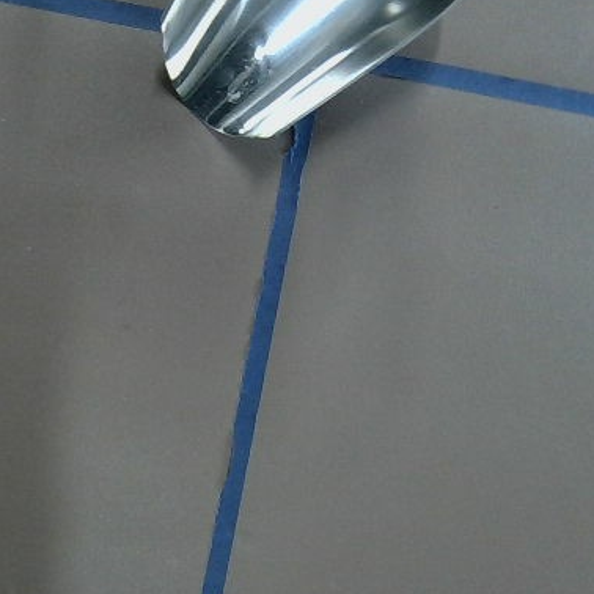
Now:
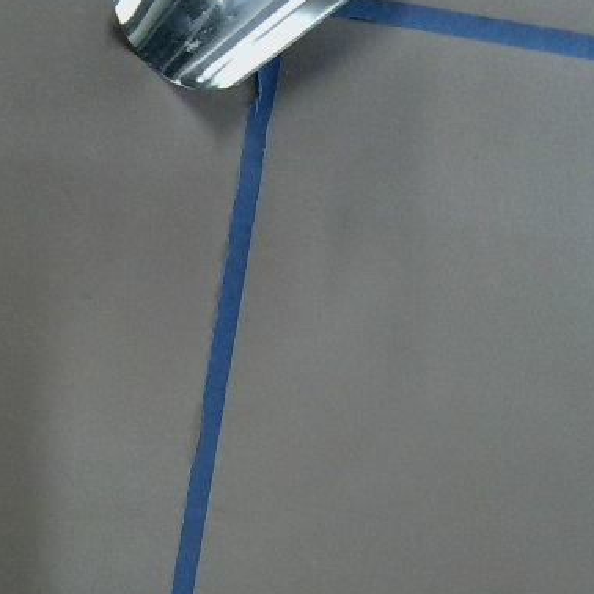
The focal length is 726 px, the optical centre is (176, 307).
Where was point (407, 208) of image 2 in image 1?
[431, 252]
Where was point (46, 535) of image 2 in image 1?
[79, 553]
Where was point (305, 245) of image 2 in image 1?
[334, 284]
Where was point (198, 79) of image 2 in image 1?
[240, 130]
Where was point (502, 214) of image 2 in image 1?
[520, 260]
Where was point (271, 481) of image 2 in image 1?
[295, 508]
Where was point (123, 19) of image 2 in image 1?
[172, 71]
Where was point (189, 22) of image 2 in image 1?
[233, 76]
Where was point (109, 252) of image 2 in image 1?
[149, 285]
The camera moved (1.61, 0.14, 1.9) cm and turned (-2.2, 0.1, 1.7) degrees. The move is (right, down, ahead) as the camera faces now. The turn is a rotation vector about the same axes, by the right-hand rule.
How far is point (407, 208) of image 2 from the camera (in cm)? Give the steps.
Same point in image 1: (431, 252)
Lens distortion: small
Corrected for the turn = (431, 252) rotated by (2.2, -0.1, -1.7) degrees = (428, 216)
Parallax in x = 428 − 407 = 21 px
Pixels from centre = 428 − 176 = 252 px
Depth = (focal length × move right − pixels from centre × move ahead) ÷ parallax = (726 × 1.61 − 252 × 1.9) ÷ 21 = (1168.86 − 478.8) ÷ 21 = 690.06 ÷ 21 = 32.9 cm
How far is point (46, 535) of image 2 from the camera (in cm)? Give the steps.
Same point in image 1: (79, 553)
Lens distortion: small
Corrected for the turn = (79, 553) rotated by (2.2, -0.1, -1.7) degrees = (86, 525)
Parallax in x = 86 − 46 = 40 px
Pixels from centre = 86 − 176 = -90 px
Depth = (focal length × move right − pixels from centre × move ahead) ÷ parallax = (726 × 1.61 − (-90) × 1.9) ÷ 40 = (1168.86 − (-171)) ÷ 40 = 1339.86 ÷ 40 = 33.5 cm
